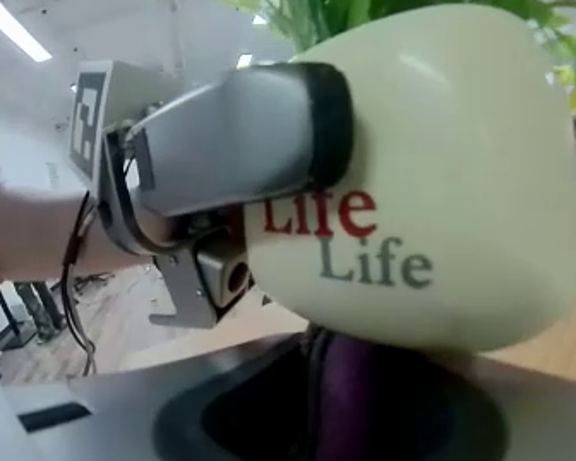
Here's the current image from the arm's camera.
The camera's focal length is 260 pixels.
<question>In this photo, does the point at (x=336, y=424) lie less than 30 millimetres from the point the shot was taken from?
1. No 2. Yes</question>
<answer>1</answer>
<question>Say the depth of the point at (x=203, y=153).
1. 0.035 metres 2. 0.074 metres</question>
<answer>2</answer>
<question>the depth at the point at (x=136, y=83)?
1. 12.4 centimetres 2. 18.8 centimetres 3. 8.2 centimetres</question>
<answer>1</answer>
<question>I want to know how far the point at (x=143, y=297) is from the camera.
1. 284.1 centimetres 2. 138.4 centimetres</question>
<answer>1</answer>
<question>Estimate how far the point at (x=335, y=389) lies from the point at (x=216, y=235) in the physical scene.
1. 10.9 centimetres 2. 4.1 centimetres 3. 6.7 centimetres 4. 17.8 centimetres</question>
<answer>1</answer>
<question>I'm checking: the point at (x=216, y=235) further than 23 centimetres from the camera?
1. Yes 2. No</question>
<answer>2</answer>
